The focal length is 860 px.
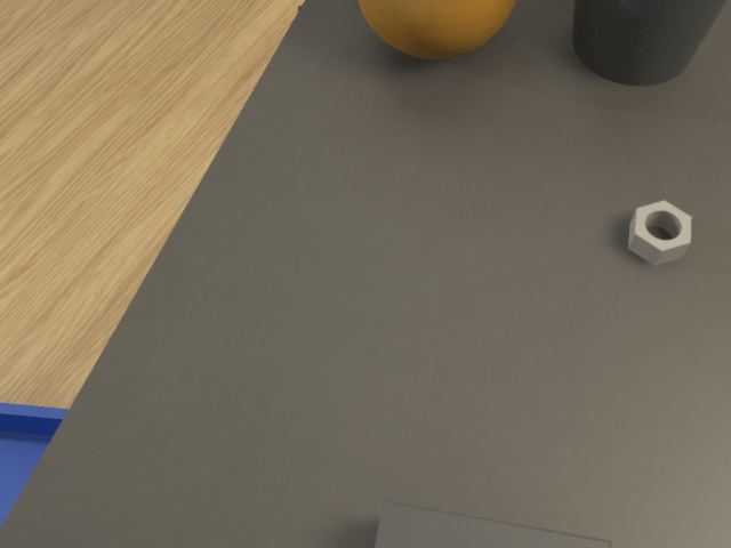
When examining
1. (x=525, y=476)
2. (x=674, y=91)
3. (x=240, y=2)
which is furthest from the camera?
(x=240, y=2)

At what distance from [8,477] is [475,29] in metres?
0.48

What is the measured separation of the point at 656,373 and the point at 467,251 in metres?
0.08

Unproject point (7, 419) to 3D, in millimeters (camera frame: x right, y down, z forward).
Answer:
(-253, 103, 609)

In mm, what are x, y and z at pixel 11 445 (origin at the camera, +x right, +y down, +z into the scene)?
(-257, 125, 627)

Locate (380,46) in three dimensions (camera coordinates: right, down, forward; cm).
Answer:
(0.7, -9.8, 37.0)

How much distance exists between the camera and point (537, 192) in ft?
1.08

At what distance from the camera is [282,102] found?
13.96 inches

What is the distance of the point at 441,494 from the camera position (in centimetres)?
26.9

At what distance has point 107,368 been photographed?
0.967 ft

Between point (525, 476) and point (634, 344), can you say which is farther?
point (634, 344)

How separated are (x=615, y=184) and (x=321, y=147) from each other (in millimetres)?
115

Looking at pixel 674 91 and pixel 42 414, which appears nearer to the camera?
pixel 674 91

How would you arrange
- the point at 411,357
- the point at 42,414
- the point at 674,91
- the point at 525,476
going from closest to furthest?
1. the point at 525,476
2. the point at 411,357
3. the point at 674,91
4. the point at 42,414

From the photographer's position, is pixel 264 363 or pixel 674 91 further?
pixel 674 91

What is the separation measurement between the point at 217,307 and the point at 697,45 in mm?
213

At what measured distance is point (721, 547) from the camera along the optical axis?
25.9 cm

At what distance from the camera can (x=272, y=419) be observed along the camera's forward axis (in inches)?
11.16

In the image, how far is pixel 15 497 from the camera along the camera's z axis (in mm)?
607

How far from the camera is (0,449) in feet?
2.05

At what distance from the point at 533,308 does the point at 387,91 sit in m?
0.11

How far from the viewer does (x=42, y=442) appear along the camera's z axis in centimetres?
62.7
